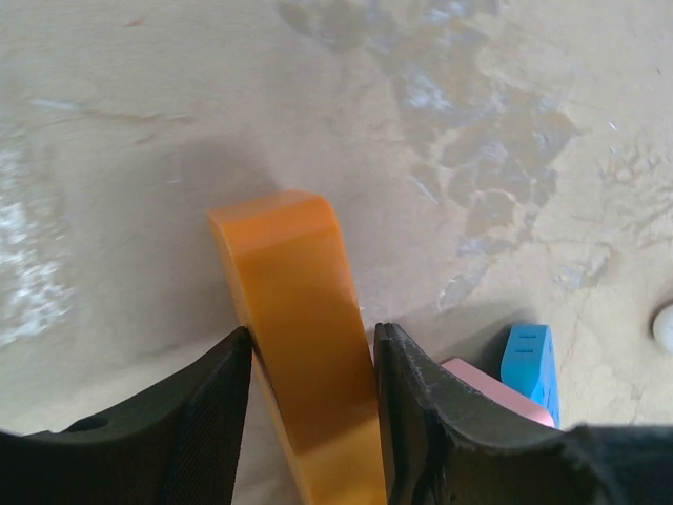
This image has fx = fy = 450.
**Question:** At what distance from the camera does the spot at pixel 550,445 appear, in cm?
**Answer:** 3.9 centimeters.

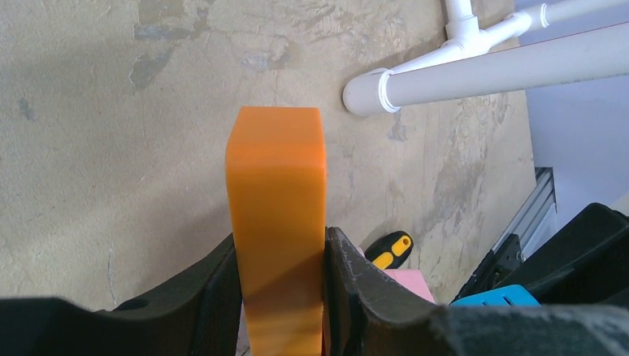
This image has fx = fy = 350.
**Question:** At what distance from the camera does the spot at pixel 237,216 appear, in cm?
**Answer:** 10.8 centimeters.

